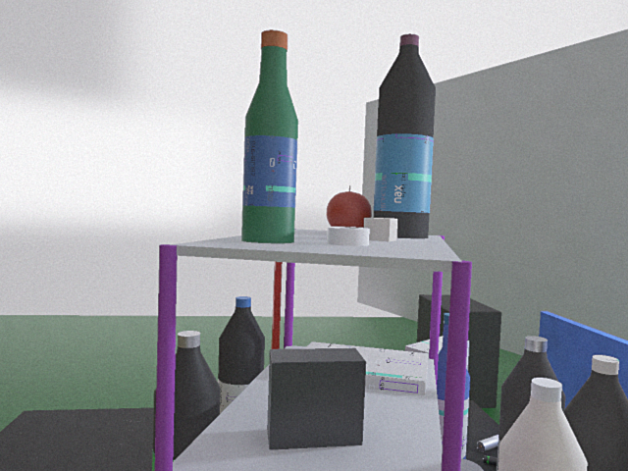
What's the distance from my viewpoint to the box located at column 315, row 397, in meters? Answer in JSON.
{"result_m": 0.527}
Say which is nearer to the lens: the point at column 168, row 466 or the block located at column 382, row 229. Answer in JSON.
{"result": "point at column 168, row 466"}
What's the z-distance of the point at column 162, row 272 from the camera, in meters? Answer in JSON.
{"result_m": 0.460}
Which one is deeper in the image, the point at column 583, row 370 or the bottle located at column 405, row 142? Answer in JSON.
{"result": "point at column 583, row 370"}
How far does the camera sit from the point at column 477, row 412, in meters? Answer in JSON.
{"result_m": 1.193}
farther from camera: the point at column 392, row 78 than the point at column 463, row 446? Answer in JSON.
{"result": false}
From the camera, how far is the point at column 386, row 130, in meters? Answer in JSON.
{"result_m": 0.733}
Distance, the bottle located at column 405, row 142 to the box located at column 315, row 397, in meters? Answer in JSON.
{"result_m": 0.391}
